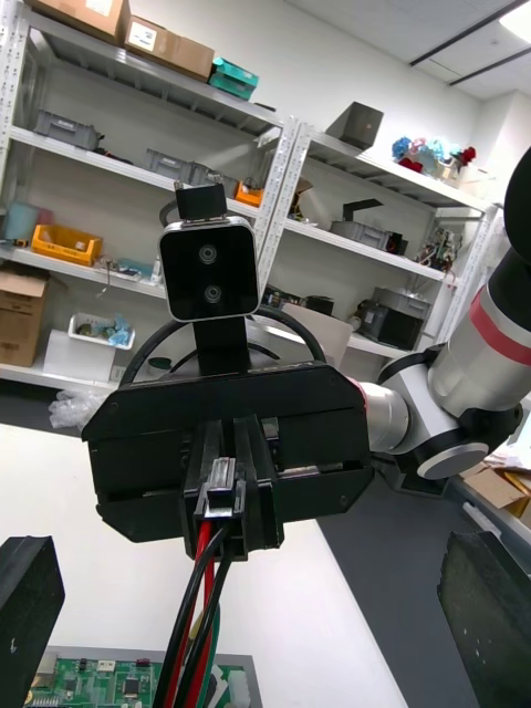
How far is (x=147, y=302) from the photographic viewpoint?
2.78m

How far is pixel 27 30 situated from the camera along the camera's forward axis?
6.699 ft

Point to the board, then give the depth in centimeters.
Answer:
(90,679), 30.4 centimeters

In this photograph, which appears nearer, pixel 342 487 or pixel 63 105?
pixel 342 487

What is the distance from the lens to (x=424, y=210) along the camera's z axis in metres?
3.19

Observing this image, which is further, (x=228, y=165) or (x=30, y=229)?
(x=228, y=165)

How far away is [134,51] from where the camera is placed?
6.909 ft

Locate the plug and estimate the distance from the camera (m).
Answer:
(220,505), 0.123 m

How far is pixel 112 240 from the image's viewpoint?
8.972 feet

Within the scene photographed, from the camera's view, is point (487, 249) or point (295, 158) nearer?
point (295, 158)

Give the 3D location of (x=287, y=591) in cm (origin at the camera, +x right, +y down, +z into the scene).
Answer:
(3.9, 36.9, 66.5)

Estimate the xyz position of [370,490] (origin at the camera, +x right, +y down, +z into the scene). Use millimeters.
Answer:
(683, 874, 2733)

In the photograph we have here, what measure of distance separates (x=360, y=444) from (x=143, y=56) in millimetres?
2532

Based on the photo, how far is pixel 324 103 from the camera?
9.077ft

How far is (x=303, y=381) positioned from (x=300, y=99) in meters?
3.01

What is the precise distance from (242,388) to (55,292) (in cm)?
272.1

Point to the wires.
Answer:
(198, 620)

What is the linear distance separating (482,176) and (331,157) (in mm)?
1016

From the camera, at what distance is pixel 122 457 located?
0.19 m

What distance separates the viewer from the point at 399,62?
281.7cm
